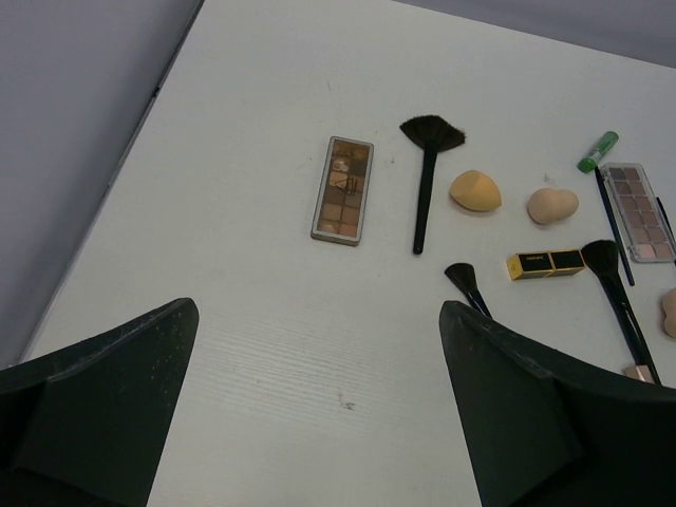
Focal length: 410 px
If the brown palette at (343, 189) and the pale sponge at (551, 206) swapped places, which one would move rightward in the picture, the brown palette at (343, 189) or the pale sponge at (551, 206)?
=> the brown palette
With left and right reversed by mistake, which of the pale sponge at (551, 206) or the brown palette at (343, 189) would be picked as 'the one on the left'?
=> the pale sponge
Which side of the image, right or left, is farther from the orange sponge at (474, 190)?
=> left
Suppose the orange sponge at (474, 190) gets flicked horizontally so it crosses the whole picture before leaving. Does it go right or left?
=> left
